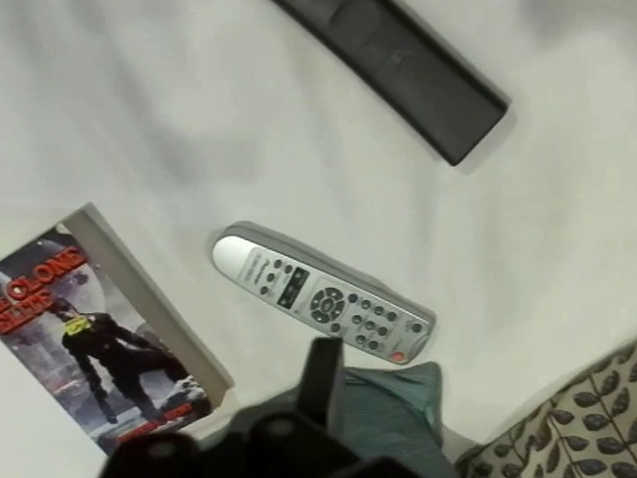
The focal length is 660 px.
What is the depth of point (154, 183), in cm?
45.8
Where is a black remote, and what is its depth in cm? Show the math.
Position in the image: (390, 66)
Edge pixels: (346, 64), (400, 5)
Apparent size = sqrt((400 - 346)**2 + (64 - 5)**2) = 80 px
Actual size ~ 4.7 cm
Depth = focal length * actual size / apparent size = 660 * 4.7 / 80 = 38.8 cm
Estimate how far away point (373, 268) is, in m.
0.48
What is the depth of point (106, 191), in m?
0.46
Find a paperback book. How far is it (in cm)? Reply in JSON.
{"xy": [92, 335], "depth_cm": 47.6}
